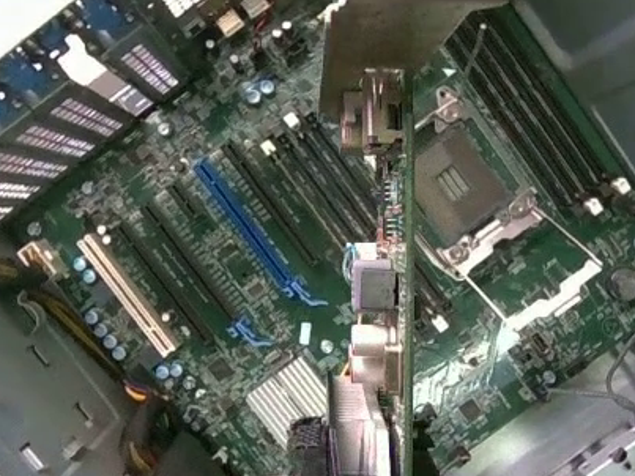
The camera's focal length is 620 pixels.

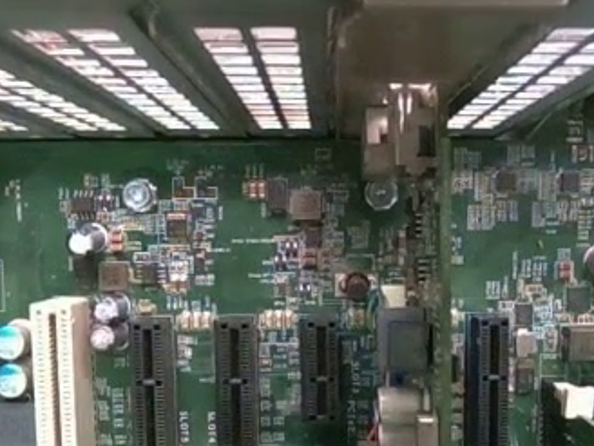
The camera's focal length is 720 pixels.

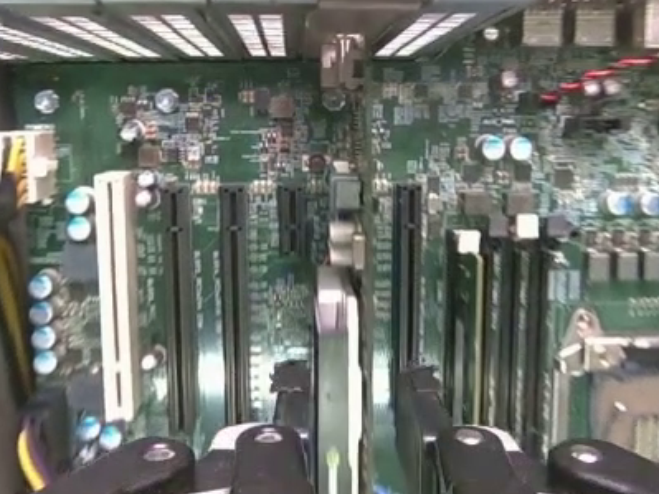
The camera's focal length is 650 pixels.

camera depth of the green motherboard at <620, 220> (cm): 23.8
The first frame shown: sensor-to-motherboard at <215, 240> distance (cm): 37.9
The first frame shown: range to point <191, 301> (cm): 38.0
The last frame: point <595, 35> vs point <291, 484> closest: point <291, 484>
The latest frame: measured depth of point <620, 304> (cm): 24.4
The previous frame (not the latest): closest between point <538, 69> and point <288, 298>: point <538, 69>
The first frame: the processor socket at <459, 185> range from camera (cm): 37.8
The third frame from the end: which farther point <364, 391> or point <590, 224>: point <590, 224>
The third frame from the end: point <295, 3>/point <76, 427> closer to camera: point <76, 427>
